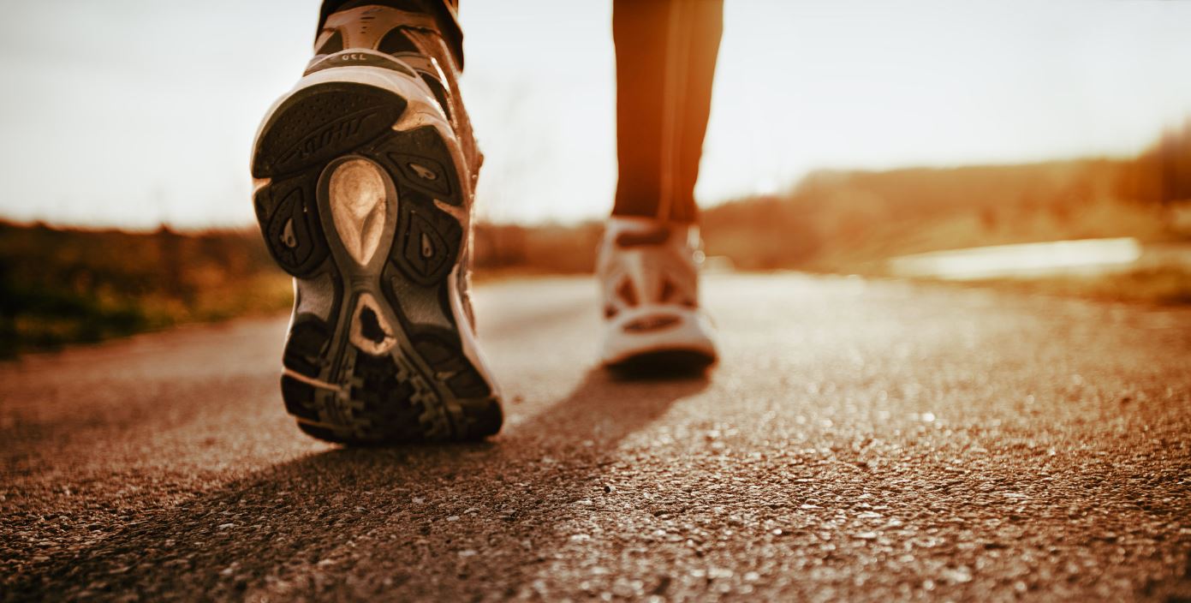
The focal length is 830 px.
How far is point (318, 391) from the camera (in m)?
0.41
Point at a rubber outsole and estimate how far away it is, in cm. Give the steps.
Location: (380, 292)
Endpoints: (330, 81), (405, 438)
Size in the image = √((405 − 330)² + (438 − 81)²) = 365 px
Real size ≈ 17.7 cm
Distance = focal length × real size ÷ size in the image = 830 × 17.7 ÷ 365 = 40.2 cm
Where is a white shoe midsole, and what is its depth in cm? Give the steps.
Location: (658, 337)
Endpoints: (604, 337), (711, 328)
Size in the image = √((711 − 604)² + (337 − 328)²) = 107 px
Real size ≈ 7.9 cm
Distance = focal length × real size ÷ size in the image = 830 × 7.9 ÷ 107 = 61.3 cm
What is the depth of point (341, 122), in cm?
38.7
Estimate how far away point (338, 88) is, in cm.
38.4
